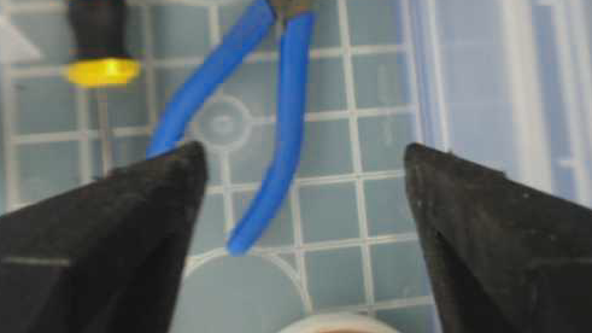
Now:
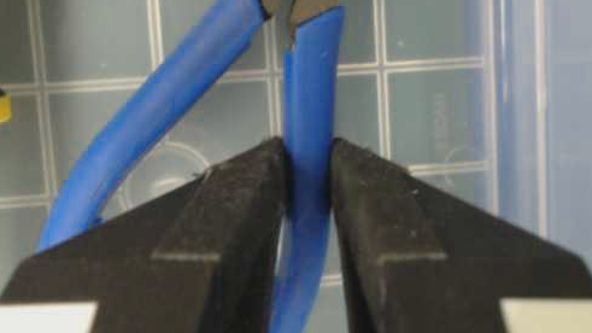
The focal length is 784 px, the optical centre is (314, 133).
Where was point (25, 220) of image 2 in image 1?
[136, 145]
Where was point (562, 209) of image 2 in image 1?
[462, 138]
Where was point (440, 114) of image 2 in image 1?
[382, 77]
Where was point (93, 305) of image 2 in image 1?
on the gripper
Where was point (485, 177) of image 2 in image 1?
[412, 117]
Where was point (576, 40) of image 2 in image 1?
[460, 35]
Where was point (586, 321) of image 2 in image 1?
on the gripper
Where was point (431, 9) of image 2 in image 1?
[373, 17]
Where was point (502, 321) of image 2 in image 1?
on the gripper
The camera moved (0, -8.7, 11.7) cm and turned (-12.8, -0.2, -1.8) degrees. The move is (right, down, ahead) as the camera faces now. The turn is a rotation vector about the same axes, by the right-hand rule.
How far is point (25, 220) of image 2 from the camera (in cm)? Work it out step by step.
Match in image 1: (136, 145)
Lens distortion: small
Corrected for the turn = (136, 145) rotated by (12.8, 0.2, 1.8) degrees = (137, -38)
Disparity in y = -38 - 220 = -258 px
Pixels from centre = -38 - 133 = -171 px
Depth = (focal length × move down - pixels from centre × move ahead) / disparity = (784 × (-8.7) - (-171) × 11.7) / (-258) = (-6820.8 - (-2000.7)) / (-258) = -4820.1 / (-258) = 18.7 cm
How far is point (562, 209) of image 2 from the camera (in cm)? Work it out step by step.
Match in image 1: (462, 138)
Lens distortion: small
Corrected for the turn = (462, 138) rotated by (12.8, 0.2, 1.8) degrees = (471, -35)
Disparity in y = -35 - 209 = -244 px
Pixels from centre = -35 - 133 = -168 px
Depth = (focal length × move down - pixels from centre × move ahead) / disparity = (784 × (-8.7) - (-168) × 11.7) / (-244) = (-6820.8 - (-1965.6)) / (-244) = -4855.2 / (-244) = 19.9 cm
